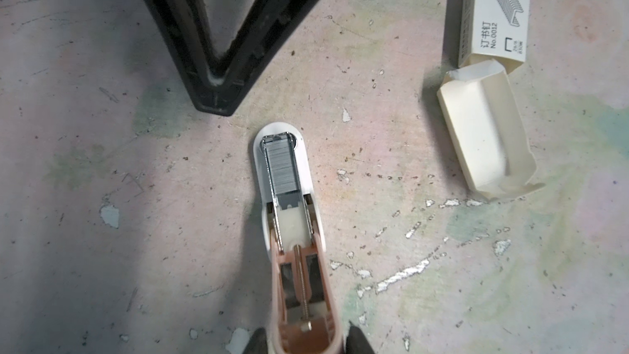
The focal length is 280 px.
To bring the tool in line with the carton near column 495, row 1, nudge it right.
Along the tool axis, the carton near column 495, row 1 sits beyond the tool tip by 108 millimetres.
Along its own axes, the gripper should go toward the stapler near column 292, row 251 by 4 millimetres left and 4 millimetres up.
Measured along the approach axis, the fingertips are short of the stapler near column 292, row 251 by 35 millimetres.
In the camera picture, the vertical way to aim at the carton near column 495, row 1 is up.
